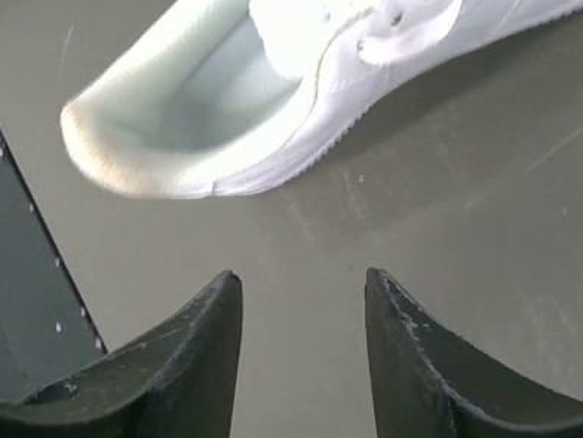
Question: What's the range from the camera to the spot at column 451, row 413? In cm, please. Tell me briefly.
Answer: The spot at column 451, row 413 sits 6.7 cm from the camera.

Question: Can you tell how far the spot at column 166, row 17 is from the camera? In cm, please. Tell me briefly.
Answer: The distance between the lens and the spot at column 166, row 17 is 22.1 cm.

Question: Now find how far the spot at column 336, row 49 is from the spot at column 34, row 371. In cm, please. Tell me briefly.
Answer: The spot at column 34, row 371 and the spot at column 336, row 49 are 30.8 cm apart.

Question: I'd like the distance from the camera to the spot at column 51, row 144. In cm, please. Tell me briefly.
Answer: The z-distance from the camera to the spot at column 51, row 144 is 35.7 cm.

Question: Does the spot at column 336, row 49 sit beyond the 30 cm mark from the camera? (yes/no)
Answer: no

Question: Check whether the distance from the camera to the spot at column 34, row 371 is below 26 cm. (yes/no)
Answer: no

